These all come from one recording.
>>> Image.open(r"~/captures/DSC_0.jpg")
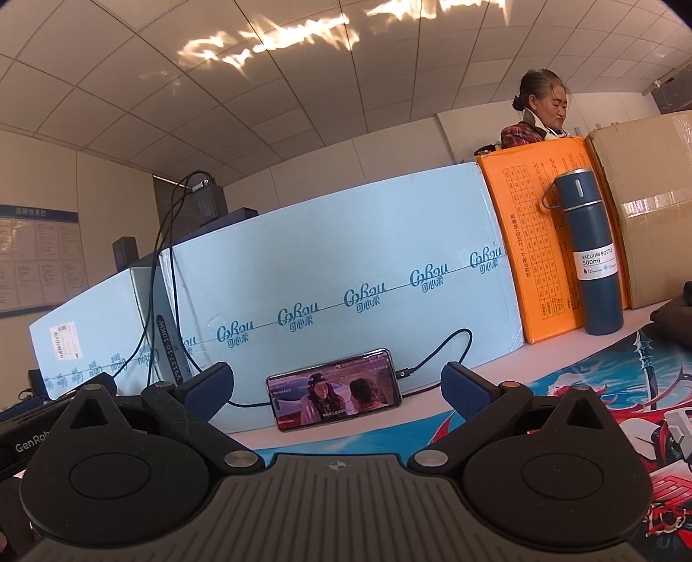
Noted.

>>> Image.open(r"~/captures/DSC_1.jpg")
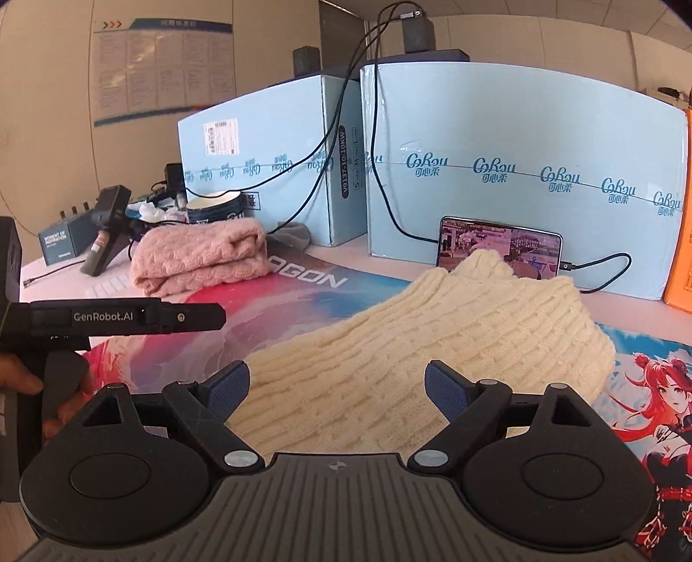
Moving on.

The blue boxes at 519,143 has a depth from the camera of one foot.
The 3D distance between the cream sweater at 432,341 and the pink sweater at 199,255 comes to one foot.
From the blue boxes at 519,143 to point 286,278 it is one foot.
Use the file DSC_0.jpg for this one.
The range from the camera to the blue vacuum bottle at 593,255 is one foot.
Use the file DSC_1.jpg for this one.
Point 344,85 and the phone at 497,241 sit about one foot from each other.
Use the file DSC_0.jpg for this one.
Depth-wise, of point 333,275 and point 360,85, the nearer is point 333,275.
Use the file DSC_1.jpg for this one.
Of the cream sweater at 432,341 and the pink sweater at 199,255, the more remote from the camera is the pink sweater.
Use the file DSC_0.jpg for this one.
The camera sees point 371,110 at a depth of eleven feet.
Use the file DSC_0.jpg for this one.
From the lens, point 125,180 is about nine feet away.
